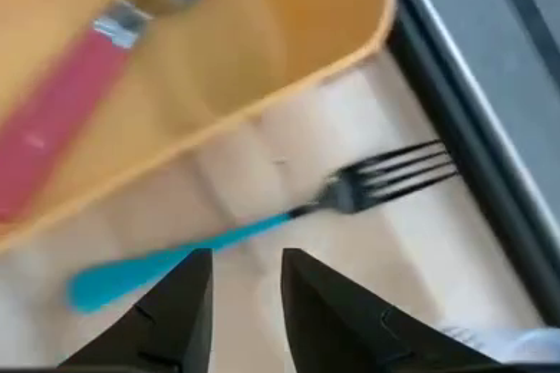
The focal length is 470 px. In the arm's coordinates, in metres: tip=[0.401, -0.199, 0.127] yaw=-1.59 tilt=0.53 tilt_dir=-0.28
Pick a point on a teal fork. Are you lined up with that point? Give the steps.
Teal fork: at (233, 237)
Going straight down, the gripper lands at: (197, 270)
Error right in the picture ~ 0.017 m
Error up in the picture ~ 0.015 m
Picture right, in the arm's axes = (cos(yaw), sin(yaw)) = (cos(-1.59), sin(-1.59)) = (-0.019, -1.000)
Picture up, in the arm's axes = (-sin(yaw), cos(yaw)) = (1.000, -0.019)
Move = error right * picture right + error up * picture up = 0.017 * (-0.019, -1.000) + 0.015 * (1.000, -0.019) = (0.015, -0.017) m
Target = tip + move = (0.401, -0.199) + (0.015, -0.017) = (0.416, -0.216) m
Length of the move = sqrt(0.015**2 + (-0.017)**2) = 0.023 m
Lined up (within 0.02 m)? 0.023 >= 0.02, so no
